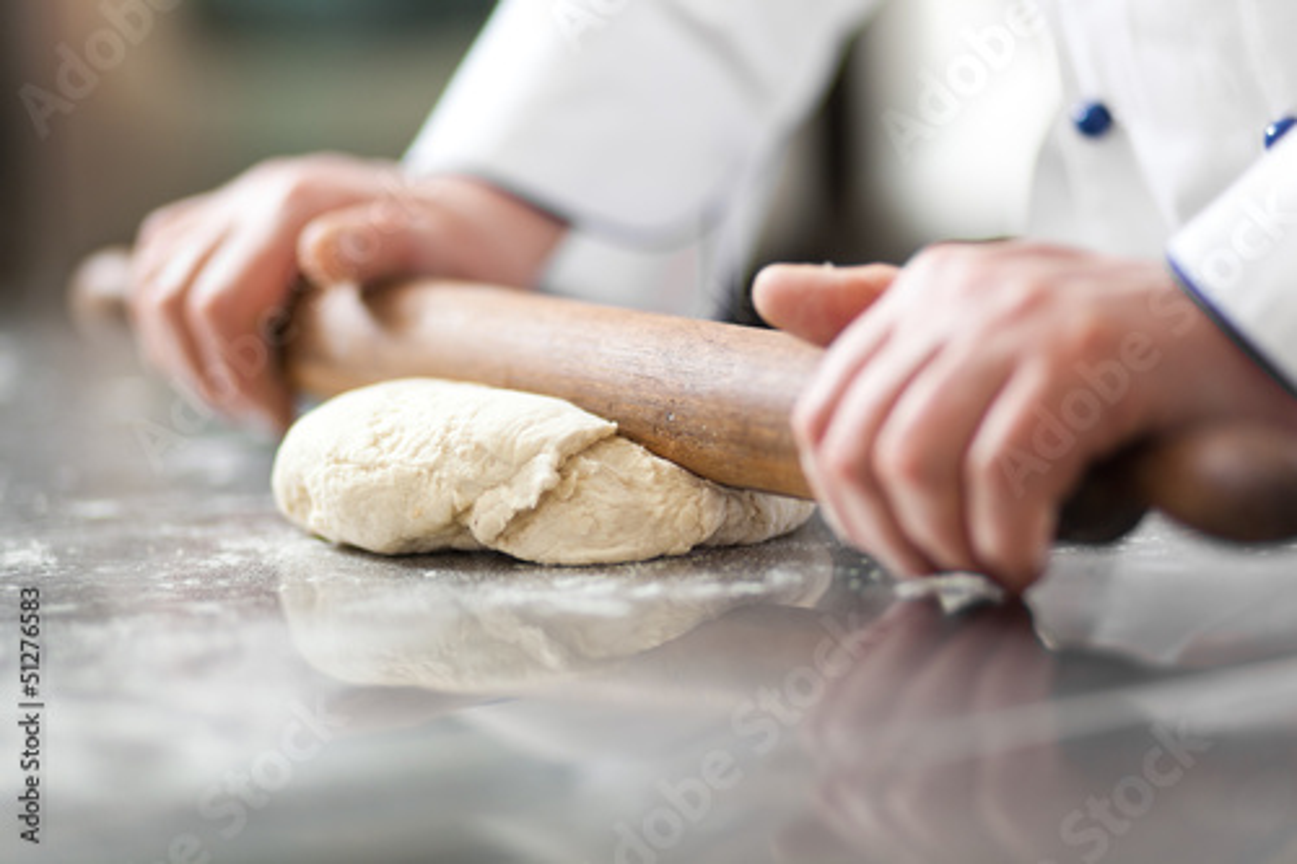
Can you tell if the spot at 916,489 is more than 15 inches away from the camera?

Yes

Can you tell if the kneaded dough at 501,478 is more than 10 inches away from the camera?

Yes

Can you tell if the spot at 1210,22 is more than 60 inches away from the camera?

No

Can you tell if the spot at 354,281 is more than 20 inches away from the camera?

Yes

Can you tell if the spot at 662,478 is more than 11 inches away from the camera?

Yes

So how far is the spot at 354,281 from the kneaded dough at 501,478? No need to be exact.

Looks like 9 inches.

